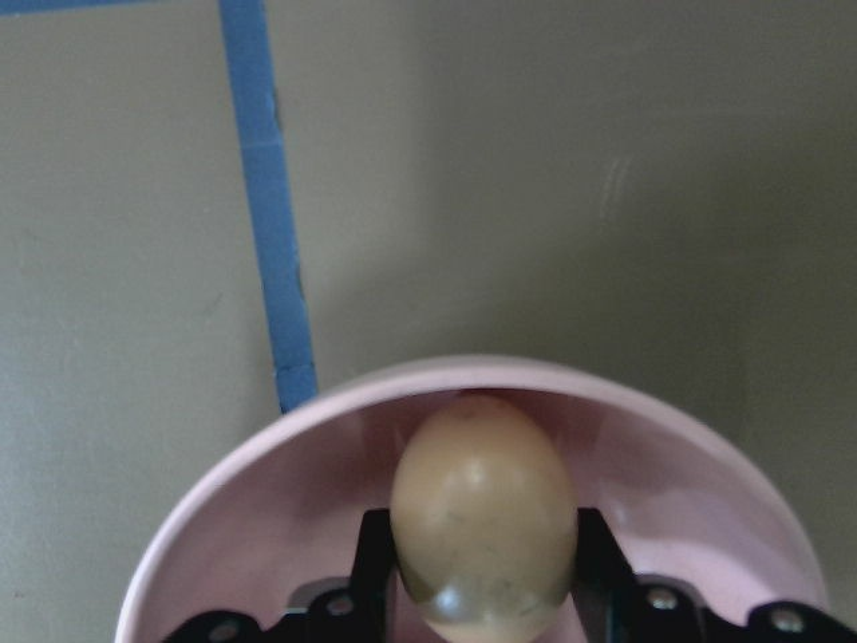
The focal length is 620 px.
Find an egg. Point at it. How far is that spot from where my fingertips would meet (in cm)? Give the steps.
Where the fingertips would meet: pixel (480, 546), depth ≈ 16.0 cm
Egg: pixel (484, 505), depth ≈ 12.7 cm
Ahead = object depth − fingertip depth = 12.7 − 16.0 = -3.3 cm
Right of the fingertips ≈ -0.2 cm
Down from the fingertips ≈ -2.1 cm
Distance = √(ahead² + right² + down²) = √((-3.3)² + (-0.2)² + (-2.1)²) = 3.9 cm
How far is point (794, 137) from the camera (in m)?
0.149
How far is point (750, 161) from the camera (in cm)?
15.0
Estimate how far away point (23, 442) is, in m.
0.161
